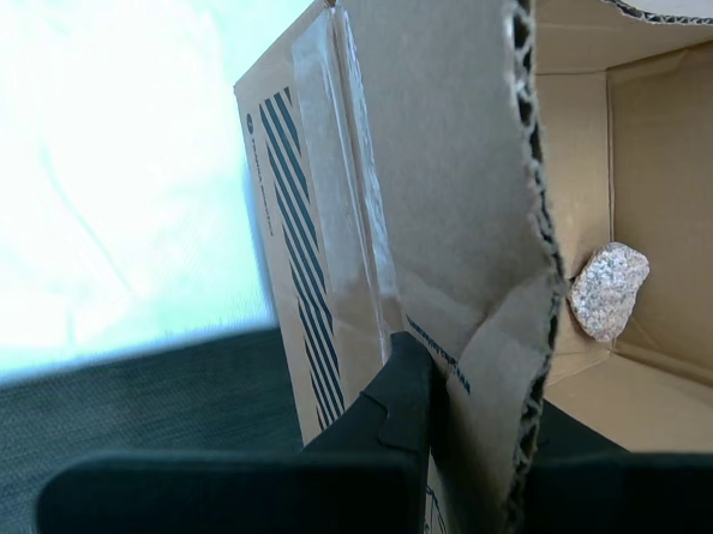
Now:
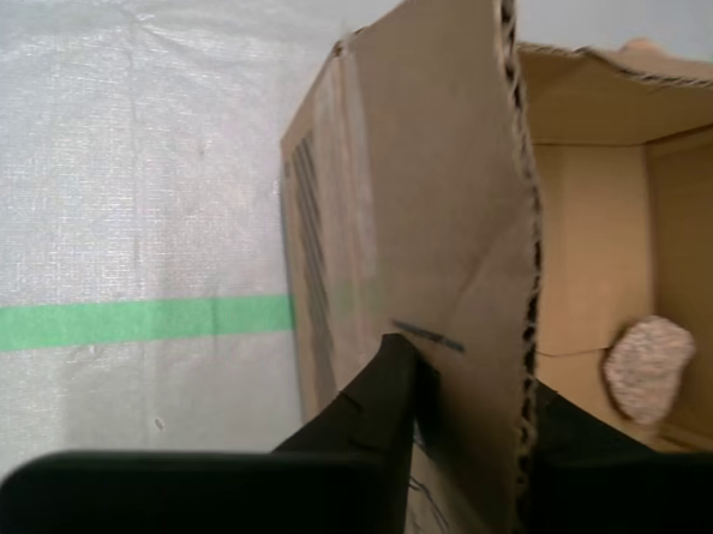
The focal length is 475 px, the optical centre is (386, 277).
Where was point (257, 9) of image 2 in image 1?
out of view
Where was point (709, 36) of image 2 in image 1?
out of view
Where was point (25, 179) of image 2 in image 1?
out of view
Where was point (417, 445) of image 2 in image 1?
moved
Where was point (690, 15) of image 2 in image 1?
out of view
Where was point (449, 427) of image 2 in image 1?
on the gripper
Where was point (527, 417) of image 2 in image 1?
on the gripper
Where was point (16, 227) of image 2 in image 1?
out of view
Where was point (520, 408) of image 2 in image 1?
on the gripper
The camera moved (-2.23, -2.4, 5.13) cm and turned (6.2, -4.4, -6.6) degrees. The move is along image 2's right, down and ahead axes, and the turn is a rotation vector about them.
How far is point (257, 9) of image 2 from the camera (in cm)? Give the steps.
In image 1: out of view, so can't triangulate
Estimated depth ~ 24.3 cm
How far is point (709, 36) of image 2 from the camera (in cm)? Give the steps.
In image 1: out of view, so can't triangulate
Estimated depth ~ 40.5 cm
